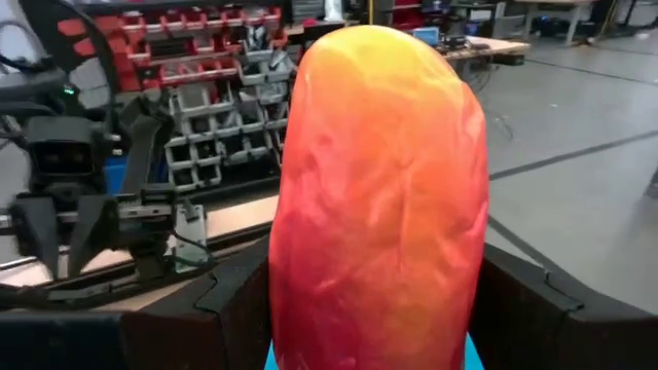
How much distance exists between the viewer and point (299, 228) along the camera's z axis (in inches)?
3.02

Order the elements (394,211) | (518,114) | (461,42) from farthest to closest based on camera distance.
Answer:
(518,114) → (461,42) → (394,211)

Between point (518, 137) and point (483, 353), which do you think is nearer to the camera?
point (483, 353)

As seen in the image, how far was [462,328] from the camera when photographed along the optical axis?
77mm

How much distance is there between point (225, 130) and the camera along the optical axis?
2.068 m

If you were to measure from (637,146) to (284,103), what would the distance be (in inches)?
115.15

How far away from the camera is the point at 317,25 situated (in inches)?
80.03

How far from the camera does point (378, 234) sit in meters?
0.071

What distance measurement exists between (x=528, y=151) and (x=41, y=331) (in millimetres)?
3195

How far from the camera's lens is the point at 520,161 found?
259.7cm

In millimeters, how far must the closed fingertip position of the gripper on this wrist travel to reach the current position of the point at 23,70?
404

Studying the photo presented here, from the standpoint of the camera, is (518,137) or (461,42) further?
(518,137)

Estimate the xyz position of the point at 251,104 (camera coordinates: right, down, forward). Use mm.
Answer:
(-507, -532, 2128)

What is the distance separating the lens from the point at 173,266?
54.9 cm

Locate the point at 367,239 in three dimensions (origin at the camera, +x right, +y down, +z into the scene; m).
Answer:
(0.008, 0.011, 0.071)

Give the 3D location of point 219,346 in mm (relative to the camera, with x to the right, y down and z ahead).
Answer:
(-20, 29, 61)

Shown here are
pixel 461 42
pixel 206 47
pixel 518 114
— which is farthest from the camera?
pixel 518 114

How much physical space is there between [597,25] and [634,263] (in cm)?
552.2

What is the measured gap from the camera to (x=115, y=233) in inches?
12.59

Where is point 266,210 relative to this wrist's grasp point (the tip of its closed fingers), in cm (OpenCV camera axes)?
(-14.3, 2.9, 58.5)

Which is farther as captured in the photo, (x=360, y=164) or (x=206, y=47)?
(x=206, y=47)

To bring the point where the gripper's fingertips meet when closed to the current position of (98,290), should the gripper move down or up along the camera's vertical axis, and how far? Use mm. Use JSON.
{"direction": "down", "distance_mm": 142}

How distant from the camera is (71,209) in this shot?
303mm

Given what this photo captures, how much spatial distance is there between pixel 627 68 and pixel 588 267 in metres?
4.550

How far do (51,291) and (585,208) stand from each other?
2575mm

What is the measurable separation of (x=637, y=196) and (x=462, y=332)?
286.5 centimetres

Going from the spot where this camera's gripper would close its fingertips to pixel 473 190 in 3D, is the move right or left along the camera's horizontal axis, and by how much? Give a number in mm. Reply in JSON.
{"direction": "right", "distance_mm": 21}
